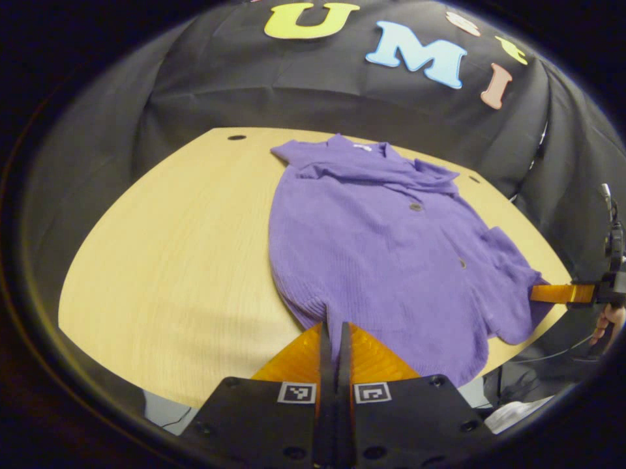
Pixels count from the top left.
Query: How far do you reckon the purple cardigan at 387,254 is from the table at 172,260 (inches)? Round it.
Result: approximately 11 inches
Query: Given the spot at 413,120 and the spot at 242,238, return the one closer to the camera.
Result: the spot at 242,238
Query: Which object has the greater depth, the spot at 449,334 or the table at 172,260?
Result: the table at 172,260
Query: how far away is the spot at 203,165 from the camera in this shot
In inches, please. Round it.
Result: approximately 16 inches
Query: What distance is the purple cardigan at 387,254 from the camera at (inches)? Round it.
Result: approximately 10 inches
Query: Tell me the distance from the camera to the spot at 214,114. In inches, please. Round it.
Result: approximately 26 inches
